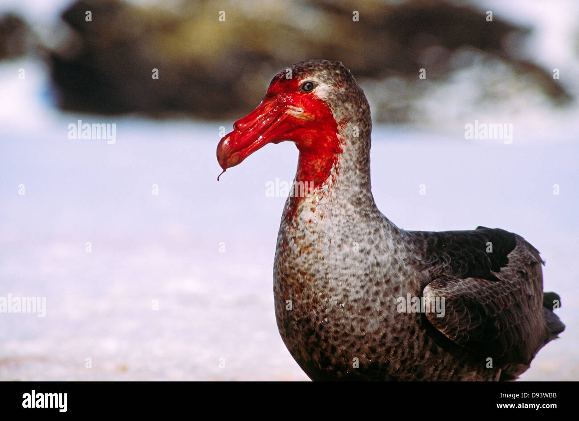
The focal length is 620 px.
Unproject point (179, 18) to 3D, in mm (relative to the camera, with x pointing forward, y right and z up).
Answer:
(15055, -2646, 4626)

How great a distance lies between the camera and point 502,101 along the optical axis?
14.5 m

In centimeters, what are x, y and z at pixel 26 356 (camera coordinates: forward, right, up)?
(424, -178, -99)

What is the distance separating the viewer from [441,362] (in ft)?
8.52

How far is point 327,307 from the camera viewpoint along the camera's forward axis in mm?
2492

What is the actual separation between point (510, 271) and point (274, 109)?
1438 millimetres

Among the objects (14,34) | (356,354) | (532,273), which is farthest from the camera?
(14,34)

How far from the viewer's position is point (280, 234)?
2.70 metres

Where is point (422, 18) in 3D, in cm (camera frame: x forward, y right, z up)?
(1500, 320, 462)

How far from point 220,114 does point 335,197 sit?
1331 centimetres

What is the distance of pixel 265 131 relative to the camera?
8.27 ft

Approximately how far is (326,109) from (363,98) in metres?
0.21

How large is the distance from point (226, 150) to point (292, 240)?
0.46 metres

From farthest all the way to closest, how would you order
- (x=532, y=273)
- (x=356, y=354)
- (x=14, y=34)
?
(x=14, y=34), (x=532, y=273), (x=356, y=354)

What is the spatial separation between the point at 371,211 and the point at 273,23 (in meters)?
12.8

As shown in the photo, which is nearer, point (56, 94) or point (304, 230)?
point (304, 230)

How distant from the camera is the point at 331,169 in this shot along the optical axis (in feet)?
8.39

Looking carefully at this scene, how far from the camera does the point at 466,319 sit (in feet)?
8.44

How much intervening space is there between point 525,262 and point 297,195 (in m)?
1.33

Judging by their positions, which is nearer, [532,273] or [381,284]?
[381,284]

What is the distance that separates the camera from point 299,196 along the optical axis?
2.61m

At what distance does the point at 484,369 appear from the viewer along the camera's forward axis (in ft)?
9.02

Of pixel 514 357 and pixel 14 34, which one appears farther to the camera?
pixel 14 34
